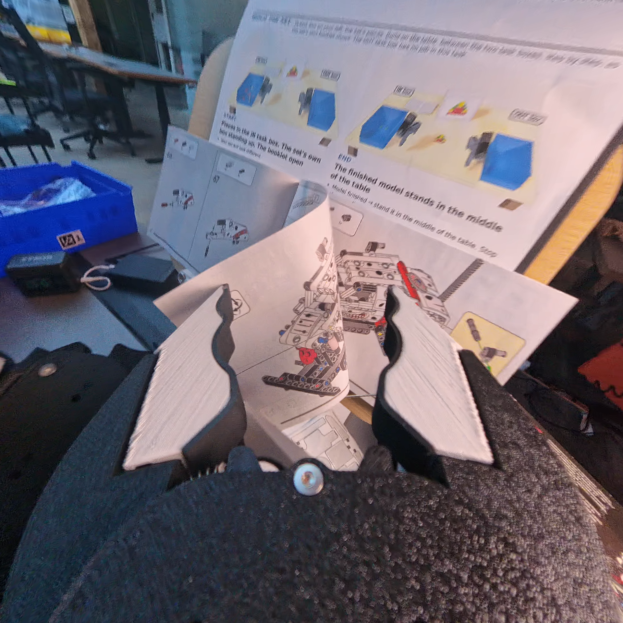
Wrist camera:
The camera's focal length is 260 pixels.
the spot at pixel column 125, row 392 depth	7 cm
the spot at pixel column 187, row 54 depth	438 cm
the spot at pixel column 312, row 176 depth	21 cm
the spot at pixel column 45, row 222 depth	46 cm
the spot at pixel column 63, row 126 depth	312 cm
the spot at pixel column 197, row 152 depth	26 cm
